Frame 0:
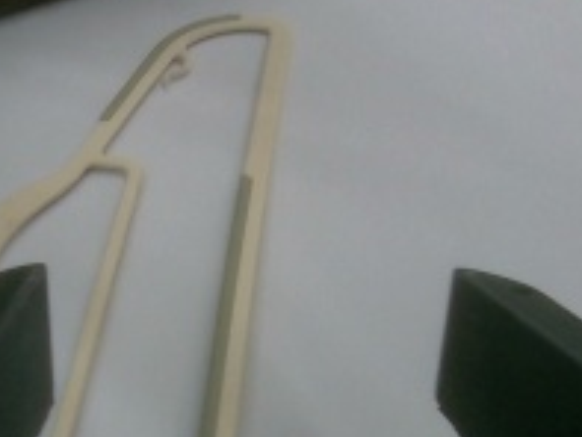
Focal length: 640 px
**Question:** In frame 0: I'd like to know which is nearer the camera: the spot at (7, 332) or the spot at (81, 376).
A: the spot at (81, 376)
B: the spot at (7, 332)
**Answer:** B

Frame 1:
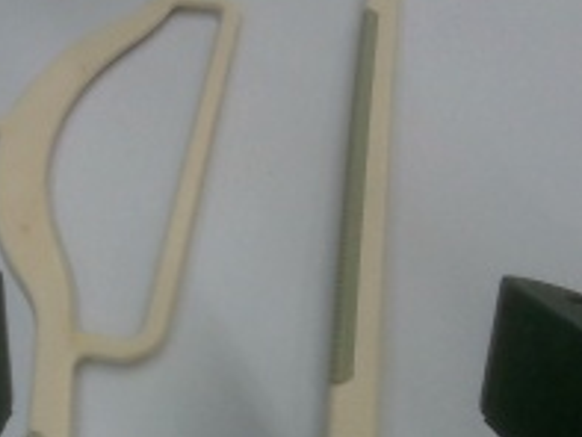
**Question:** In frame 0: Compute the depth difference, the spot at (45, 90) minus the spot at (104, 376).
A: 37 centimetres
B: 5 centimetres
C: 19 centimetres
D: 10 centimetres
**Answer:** D

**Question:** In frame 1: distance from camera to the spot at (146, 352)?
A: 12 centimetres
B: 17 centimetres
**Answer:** B

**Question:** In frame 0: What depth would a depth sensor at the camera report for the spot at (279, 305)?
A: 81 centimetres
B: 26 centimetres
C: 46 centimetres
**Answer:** B

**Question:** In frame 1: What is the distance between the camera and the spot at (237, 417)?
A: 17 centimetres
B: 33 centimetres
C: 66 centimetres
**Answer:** A

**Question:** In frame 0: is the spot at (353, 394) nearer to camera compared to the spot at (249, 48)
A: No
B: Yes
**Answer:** B

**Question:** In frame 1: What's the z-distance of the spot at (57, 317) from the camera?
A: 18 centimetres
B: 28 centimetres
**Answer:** A

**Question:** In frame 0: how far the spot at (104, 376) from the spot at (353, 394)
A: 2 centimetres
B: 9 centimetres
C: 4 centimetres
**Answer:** B

